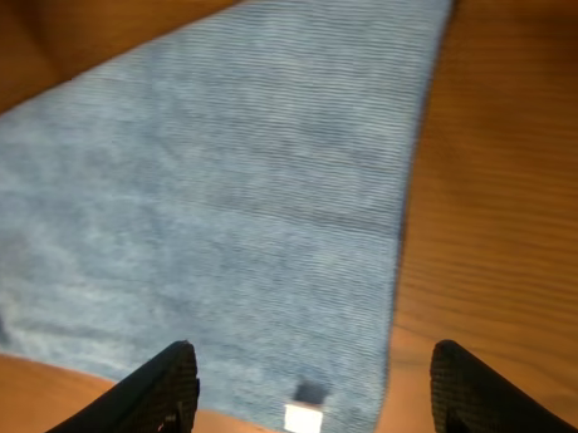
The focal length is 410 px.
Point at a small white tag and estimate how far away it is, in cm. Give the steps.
Pixel: (303, 416)
Opposite edges: (286, 416), (320, 423)
Apparent size = √((320 - 286)² + (423 - 416)²) = 35 px
Physical size ≈ 2.2 cm
Depth = focal length × physical size / apparent size = 410 × 2.2 / 35 = 25.8 cm
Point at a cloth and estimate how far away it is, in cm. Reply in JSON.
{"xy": [182, 188], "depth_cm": 24.3}
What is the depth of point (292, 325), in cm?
24.5
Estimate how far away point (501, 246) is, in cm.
20.3
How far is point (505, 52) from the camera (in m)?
0.18
